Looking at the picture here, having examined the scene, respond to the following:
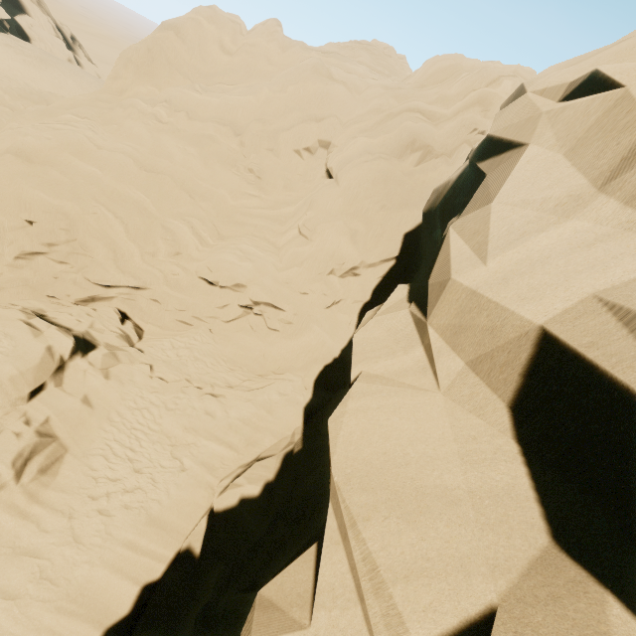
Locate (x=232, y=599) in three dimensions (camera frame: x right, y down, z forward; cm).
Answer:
(-125, 409, 461)

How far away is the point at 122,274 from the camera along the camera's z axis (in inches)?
563

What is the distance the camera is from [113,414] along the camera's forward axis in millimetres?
10438

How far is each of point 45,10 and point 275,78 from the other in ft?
351

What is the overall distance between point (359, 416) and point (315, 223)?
1171 cm

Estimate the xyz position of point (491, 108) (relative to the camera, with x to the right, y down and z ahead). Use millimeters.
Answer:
(7191, -8675, 13188)

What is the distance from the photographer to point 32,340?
9406 millimetres

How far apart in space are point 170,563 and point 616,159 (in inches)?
483

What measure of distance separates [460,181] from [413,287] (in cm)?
269

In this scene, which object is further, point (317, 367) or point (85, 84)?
point (85, 84)

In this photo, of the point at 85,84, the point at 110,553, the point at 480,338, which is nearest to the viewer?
the point at 480,338

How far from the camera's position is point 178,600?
24.3 ft

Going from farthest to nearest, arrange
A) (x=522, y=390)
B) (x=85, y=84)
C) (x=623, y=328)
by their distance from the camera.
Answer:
(x=85, y=84) > (x=522, y=390) > (x=623, y=328)

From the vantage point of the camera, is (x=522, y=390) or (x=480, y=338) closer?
(x=522, y=390)

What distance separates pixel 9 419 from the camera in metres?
8.35

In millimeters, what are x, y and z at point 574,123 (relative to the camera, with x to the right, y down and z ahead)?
(2807, -2123, 3475)

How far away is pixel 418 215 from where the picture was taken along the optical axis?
42.4 ft

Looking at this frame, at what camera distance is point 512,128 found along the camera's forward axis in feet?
14.5

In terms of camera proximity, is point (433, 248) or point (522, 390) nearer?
point (522, 390)

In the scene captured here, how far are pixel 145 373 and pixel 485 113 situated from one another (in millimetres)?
17248

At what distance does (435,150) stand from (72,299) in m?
17.5

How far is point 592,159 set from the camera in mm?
3037

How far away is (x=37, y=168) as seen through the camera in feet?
44.2
